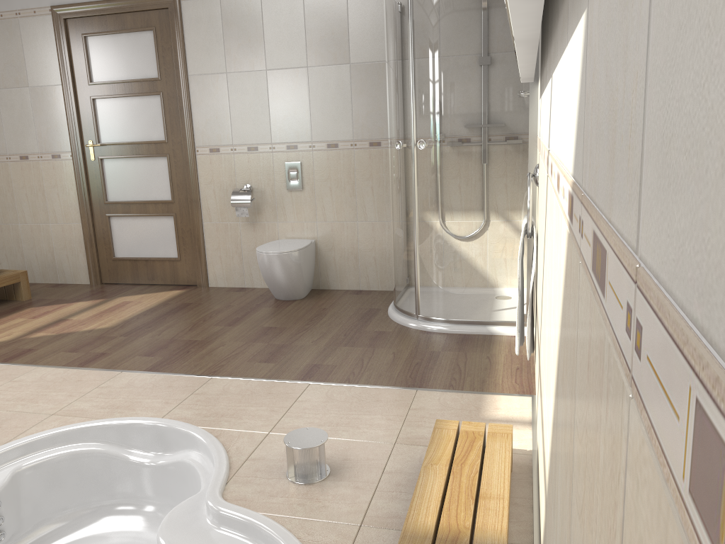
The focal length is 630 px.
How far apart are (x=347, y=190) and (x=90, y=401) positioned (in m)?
2.27

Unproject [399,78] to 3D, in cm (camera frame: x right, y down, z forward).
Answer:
(20, -106, 344)

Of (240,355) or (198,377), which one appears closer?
(198,377)

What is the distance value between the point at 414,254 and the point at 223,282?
1.87 m

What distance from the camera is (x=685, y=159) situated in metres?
0.20

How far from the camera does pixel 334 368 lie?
3076 millimetres

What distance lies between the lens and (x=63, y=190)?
16.4ft

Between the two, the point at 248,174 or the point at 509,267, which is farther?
the point at 248,174

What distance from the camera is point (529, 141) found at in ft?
10.6

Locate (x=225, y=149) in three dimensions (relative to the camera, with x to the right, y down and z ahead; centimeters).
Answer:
(-100, -89, 458)

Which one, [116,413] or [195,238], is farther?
[195,238]

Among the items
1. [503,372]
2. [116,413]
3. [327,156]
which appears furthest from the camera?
[327,156]

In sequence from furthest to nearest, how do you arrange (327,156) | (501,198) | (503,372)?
1. (327,156)
2. (501,198)
3. (503,372)

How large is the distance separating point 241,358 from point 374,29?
7.63ft

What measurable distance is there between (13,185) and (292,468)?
4.21 metres

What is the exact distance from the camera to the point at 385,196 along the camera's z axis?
4364 millimetres

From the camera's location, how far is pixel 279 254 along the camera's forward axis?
411cm

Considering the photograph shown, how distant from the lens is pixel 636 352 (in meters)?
0.28

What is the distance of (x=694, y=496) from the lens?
0.18m

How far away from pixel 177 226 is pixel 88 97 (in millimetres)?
1179

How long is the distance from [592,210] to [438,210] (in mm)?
2976

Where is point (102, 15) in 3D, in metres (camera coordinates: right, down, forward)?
(-1.91, -1.88, 4.61)

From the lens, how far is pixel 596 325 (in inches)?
17.2
